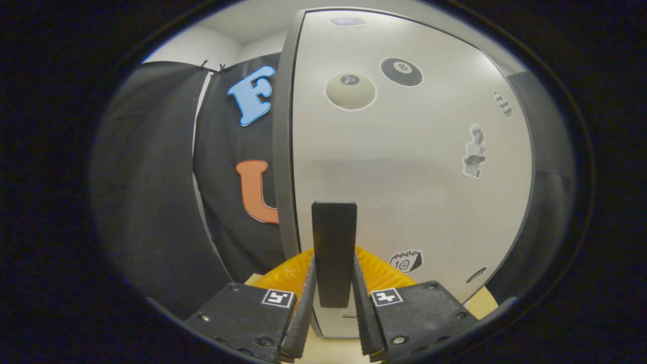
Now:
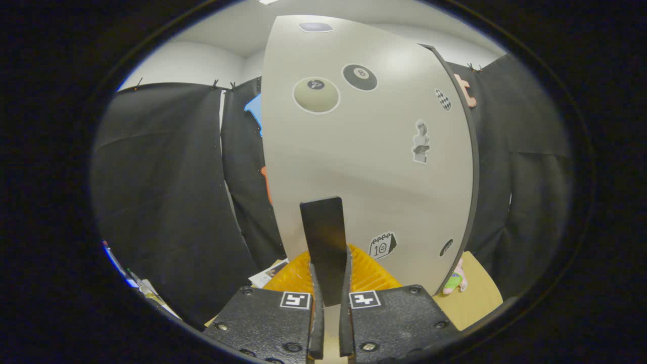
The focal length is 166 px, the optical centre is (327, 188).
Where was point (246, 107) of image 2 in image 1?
[230, 90]
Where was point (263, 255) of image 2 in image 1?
[237, 266]
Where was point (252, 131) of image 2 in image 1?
[232, 119]
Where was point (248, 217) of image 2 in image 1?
[218, 219]
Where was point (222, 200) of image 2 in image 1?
[190, 198]
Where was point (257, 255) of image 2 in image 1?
[231, 266]
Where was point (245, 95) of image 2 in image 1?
[232, 78]
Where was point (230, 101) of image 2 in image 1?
[215, 84]
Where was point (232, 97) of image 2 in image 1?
[218, 79]
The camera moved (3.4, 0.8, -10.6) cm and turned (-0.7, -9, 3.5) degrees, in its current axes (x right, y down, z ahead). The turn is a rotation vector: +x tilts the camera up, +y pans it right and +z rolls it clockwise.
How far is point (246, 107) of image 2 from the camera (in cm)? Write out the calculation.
Same point in image 1: (230, 90)
Lens distortion: too large to triangulate
Depth by eye ≈ 79.5 cm
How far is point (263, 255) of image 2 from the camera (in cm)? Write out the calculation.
Same point in image 1: (237, 266)
Lens distortion: too large to triangulate
Depth by eye ≈ 88.5 cm
